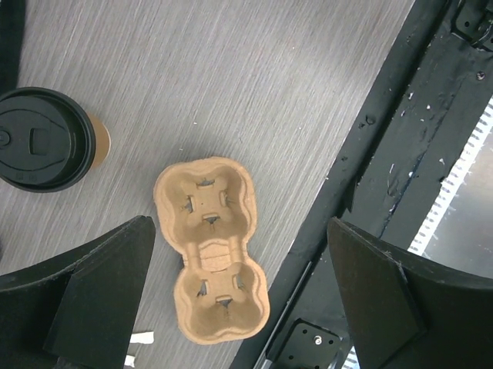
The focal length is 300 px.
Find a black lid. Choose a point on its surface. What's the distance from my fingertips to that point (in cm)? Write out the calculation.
Where the fingertips would meet: at (240, 223), depth: about 14.9 cm
Black lid: at (47, 131), depth: about 24.3 cm
Ahead = object depth - fingertip depth = 24.3 - 14.9 = 9.4 cm
Right of the fingertips: about -15.9 cm
Down from the fingertips: about -6.3 cm
Straight-line distance = sqrt(ahead^2 + right^2 + down^2) = sqrt(9.4^2 + (-15.9)^2 + (-6.3)^2) = 19.5 cm
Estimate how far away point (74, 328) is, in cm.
8.0
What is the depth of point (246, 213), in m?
0.331
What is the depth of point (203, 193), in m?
0.364
